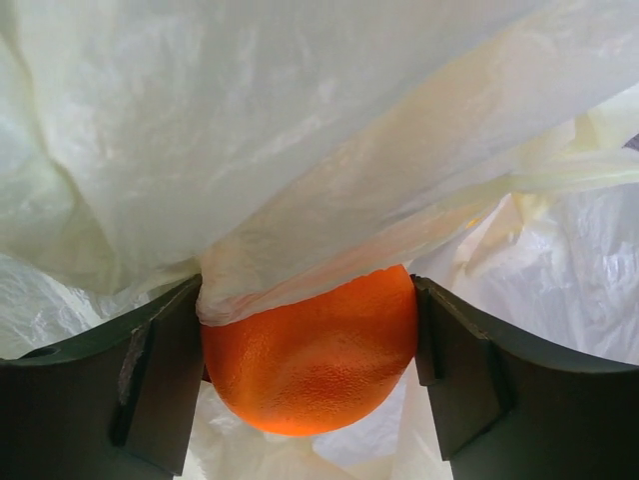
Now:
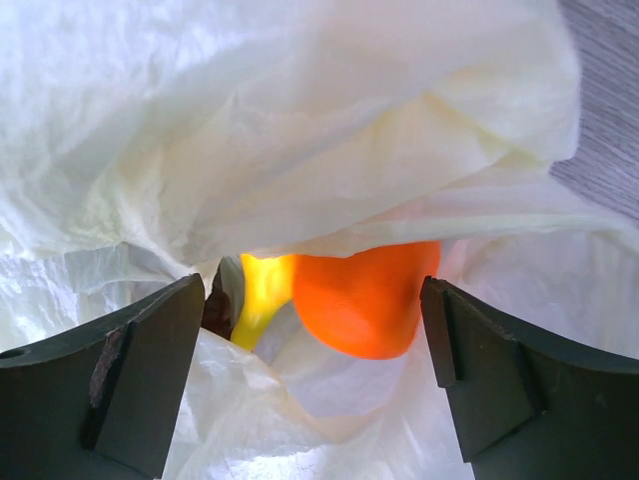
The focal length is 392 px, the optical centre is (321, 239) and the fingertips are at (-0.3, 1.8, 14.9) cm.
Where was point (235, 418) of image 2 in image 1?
[255, 478]
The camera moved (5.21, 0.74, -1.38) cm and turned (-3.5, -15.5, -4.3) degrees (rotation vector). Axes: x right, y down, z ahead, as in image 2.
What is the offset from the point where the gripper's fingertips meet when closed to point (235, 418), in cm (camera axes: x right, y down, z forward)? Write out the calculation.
In image 1: (255, 478)
Lens distortion: small
Without the rotation = (255, 478) rotated by (3.5, 15.5, 4.3) degrees = (346, 442)
Shift in x = 346 - 235 = 111 px
Pixels from centre = 346 - 321 = 25 px
Depth = (focal length × move right - pixels from centre × move ahead) / shift = (392 × 5.21 - 25 × (-1.38)) / 111 = (2042.32 - (-34.5)) / 111 = 2076.82 / 111 = 18.7 cm
Right of the camera = (x - centre x) × depth / focal length = (235 - 321) × 18.7 / 392 = -4.1 cm
Down from the camera = (y - centre y) × depth / focal length = (418 - 239) × 18.7 / 392 = 8.5 cm
Offset = (right, down, depth) - fingertips = (-4.1, 8.5, 18.7) - (-0.3, 1.8, 14.9) = (-3.8, 6.7, 3.8) cm
Between the fingers? no
